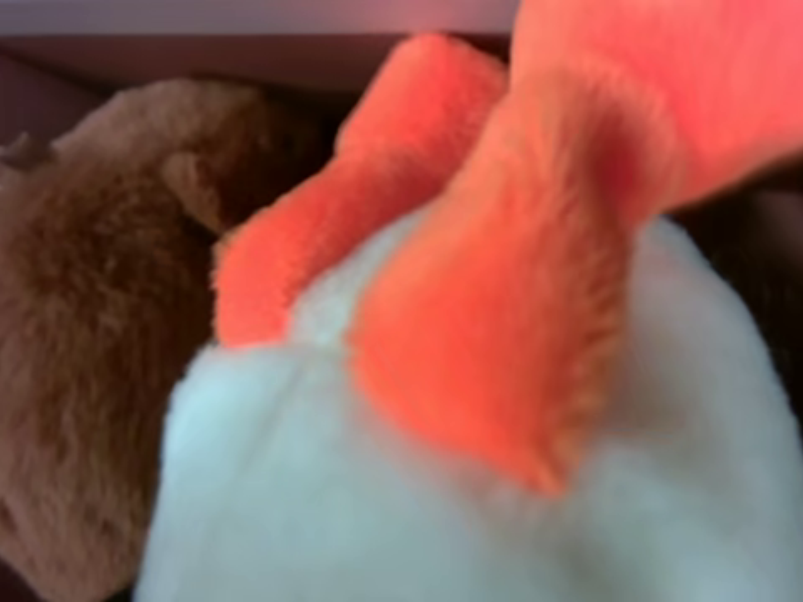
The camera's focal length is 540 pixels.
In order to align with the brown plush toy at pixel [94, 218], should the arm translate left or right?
That's left.

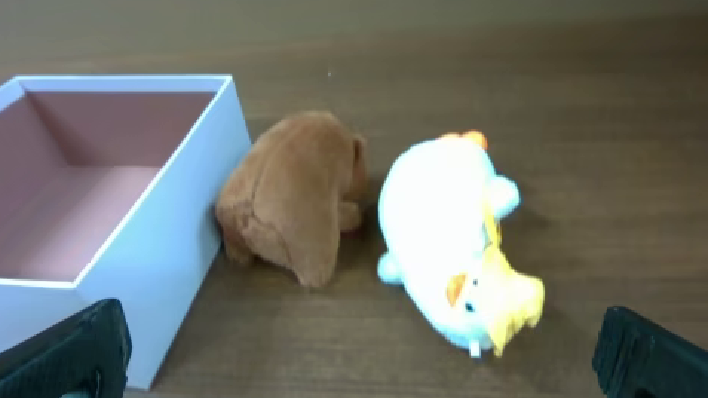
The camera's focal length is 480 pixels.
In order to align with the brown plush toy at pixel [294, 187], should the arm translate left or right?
That's left.

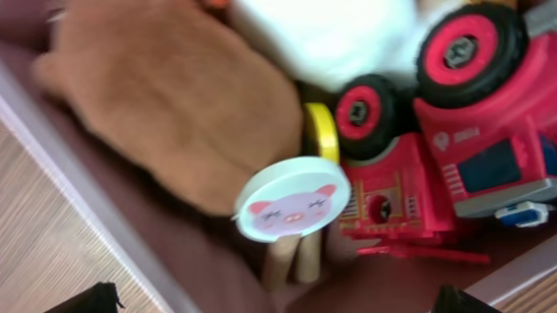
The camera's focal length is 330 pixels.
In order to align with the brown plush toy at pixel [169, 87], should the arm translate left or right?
That's left.

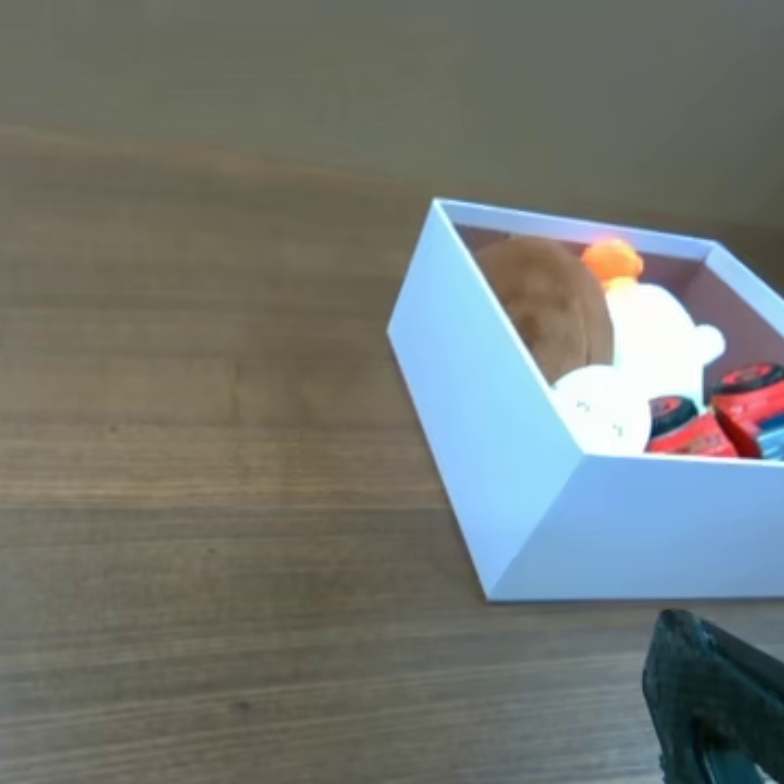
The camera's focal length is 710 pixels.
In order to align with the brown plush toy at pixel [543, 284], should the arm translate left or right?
That's right.

